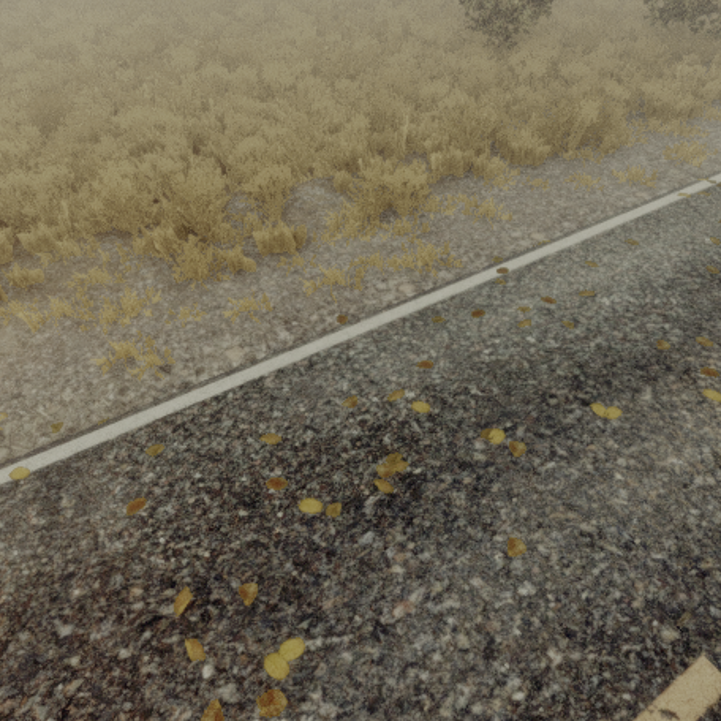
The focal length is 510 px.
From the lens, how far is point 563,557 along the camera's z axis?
123 inches

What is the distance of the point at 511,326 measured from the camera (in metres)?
4.86

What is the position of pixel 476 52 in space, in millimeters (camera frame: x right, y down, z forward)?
(2414, -6288, 11037)

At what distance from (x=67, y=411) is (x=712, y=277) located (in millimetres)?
6448

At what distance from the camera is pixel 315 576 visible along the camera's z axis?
306 centimetres

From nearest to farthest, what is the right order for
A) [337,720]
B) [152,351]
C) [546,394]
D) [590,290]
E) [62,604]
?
1. [337,720]
2. [62,604]
3. [546,394]
4. [152,351]
5. [590,290]

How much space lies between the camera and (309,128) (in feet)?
27.7

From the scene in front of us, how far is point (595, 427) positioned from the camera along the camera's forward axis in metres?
3.89

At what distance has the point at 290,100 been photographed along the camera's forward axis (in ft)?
31.3

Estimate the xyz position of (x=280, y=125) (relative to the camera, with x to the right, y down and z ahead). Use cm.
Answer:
(-125, -366, 837)

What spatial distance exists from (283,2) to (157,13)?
3731 mm

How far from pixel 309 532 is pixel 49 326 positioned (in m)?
3.74

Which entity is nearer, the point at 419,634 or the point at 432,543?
the point at 419,634

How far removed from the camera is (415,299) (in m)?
5.29

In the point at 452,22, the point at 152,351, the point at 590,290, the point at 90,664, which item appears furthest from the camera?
the point at 452,22

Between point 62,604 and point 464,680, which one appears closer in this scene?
point 464,680

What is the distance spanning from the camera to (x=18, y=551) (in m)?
3.26

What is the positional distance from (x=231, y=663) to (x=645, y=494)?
291cm

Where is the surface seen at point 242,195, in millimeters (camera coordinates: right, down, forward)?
(-1654, -2288, 7381)

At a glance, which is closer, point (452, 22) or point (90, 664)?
point (90, 664)

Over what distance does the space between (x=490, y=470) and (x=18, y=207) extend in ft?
22.7

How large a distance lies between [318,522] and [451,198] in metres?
5.17

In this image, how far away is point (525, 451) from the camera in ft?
12.3
